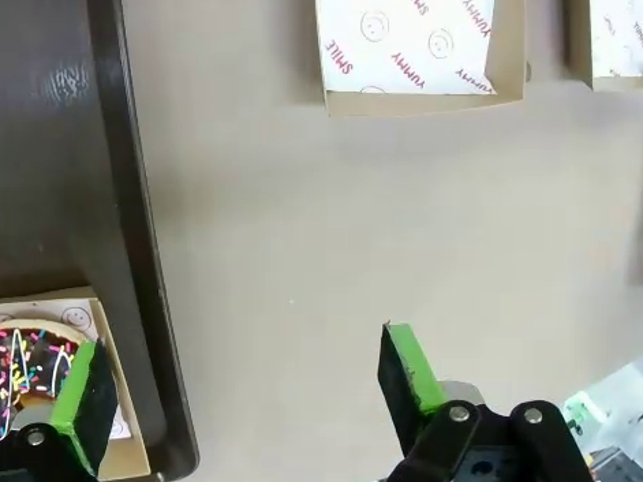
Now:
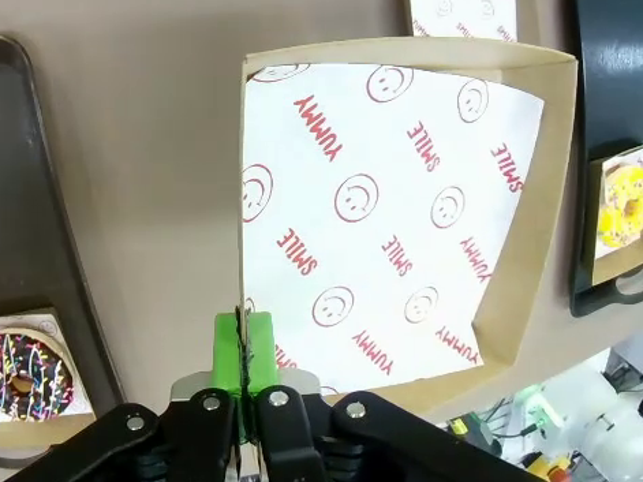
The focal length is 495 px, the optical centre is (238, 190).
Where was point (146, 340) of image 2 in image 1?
[222, 335]
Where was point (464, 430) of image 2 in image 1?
hidden
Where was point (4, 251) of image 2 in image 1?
[17, 198]
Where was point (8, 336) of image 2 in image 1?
[19, 333]
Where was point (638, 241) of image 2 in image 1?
out of view
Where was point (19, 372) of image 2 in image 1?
[35, 388]
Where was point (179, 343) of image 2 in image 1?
[268, 338]
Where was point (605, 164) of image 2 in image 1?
out of view
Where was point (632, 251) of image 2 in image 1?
out of view
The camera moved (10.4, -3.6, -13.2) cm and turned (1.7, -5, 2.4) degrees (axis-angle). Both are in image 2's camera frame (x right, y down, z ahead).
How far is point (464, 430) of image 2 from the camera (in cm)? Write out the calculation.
In image 1: hidden, so can't triangulate
Depth ~ 67.2 cm
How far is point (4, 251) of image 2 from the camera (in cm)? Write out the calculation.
In image 1: (17, 198)
Lens distortion: too large to triangulate
Depth ~ 39.0 cm
